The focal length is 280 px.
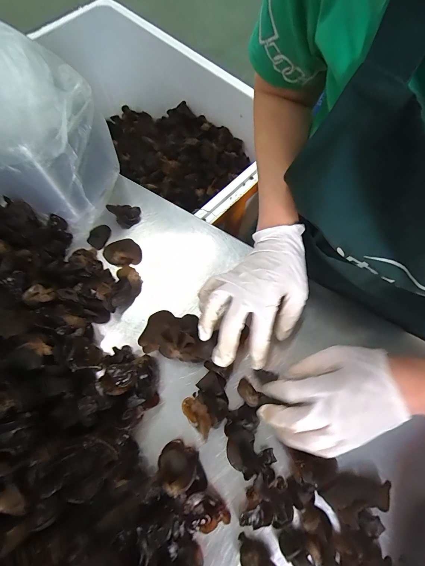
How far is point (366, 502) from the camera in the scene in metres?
0.267

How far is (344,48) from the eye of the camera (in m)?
0.179

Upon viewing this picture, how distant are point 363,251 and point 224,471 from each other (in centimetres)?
26.2

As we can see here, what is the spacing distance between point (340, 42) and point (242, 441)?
0.340m

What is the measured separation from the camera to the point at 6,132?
25.8 cm

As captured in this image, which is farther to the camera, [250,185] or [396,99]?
[250,185]

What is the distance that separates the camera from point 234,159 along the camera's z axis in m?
0.640

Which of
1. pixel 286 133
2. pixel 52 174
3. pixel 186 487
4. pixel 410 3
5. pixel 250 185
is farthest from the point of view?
pixel 250 185

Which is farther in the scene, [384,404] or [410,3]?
[384,404]

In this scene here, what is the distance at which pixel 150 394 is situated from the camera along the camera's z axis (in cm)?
31.3

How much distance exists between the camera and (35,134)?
273mm

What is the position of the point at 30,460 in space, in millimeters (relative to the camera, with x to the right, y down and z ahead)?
(-149, 145, 226)

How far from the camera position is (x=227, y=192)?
1.580 feet

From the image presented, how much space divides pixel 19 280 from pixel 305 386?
1.068 feet

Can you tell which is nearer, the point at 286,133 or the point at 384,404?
the point at 384,404

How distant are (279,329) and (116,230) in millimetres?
275

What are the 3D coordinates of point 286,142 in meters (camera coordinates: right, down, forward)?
(0.091, -0.173, 0.340)

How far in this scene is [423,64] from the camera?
6.01 inches

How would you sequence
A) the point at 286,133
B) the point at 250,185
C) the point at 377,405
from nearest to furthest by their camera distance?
1. the point at 377,405
2. the point at 286,133
3. the point at 250,185

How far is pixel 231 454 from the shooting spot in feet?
0.905

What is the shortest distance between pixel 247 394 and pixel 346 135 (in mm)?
252

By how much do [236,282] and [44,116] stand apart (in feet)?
0.826

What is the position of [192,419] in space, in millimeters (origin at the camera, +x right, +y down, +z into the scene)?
(-22, 149, 302)
